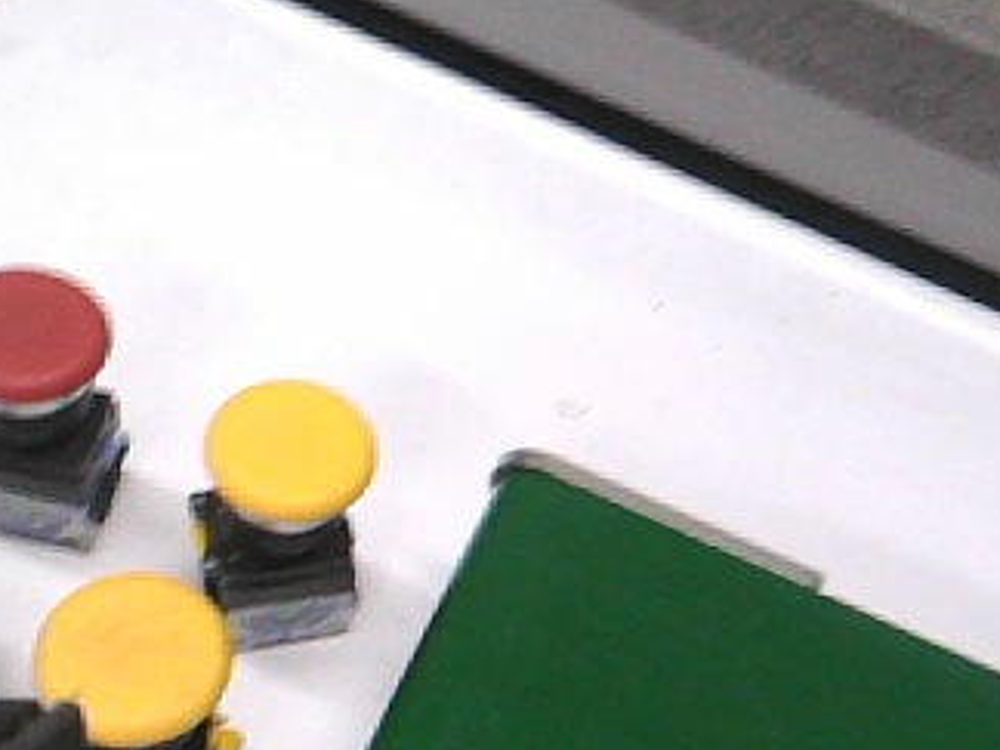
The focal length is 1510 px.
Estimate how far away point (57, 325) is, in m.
0.34
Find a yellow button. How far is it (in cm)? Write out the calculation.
Pixel: (137, 646)
Opposite edges: (67, 598), (204, 718)
Size in pixels = √((204 − 67)² + (718 − 598)²) = 182 px
True size ≈ 3.7 cm
Distance = focal length × true size / size in pixels = 1510 × 3.7 / 182 = 30.7 cm
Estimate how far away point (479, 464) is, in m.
0.44
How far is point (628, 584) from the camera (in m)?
0.34
